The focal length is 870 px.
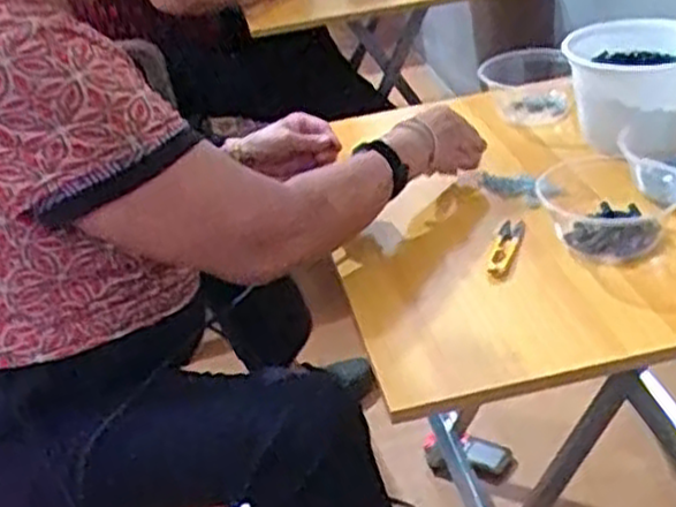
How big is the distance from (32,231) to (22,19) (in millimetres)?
192

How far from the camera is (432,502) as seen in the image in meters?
1.316

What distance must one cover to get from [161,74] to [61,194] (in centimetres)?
111.8

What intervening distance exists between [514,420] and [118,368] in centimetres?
66.9

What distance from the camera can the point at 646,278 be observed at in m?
0.823

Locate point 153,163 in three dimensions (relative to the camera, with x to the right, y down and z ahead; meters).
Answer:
(-0.167, -0.082, 0.790)

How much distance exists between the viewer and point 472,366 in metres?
0.739

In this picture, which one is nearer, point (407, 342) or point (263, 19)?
point (407, 342)

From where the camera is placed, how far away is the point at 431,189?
102.0cm

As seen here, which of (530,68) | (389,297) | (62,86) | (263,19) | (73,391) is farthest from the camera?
(263,19)

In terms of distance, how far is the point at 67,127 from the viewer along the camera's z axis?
76.9cm

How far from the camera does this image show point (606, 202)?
0.897 meters

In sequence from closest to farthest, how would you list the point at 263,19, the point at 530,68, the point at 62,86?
the point at 62,86 → the point at 530,68 → the point at 263,19

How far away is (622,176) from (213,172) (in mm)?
436

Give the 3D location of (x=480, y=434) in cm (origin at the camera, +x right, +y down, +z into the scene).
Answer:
(21.7, 27.6, 132.2)

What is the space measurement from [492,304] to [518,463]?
1.904ft

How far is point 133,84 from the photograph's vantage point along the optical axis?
0.801 meters

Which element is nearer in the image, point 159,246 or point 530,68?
point 159,246

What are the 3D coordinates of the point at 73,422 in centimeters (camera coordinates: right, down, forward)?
(-26.2, 16.7, 86.6)

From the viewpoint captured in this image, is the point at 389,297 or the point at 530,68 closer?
the point at 389,297

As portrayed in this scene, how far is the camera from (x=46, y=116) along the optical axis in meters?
0.765

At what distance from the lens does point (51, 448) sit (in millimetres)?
876

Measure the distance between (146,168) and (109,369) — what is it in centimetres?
21.3
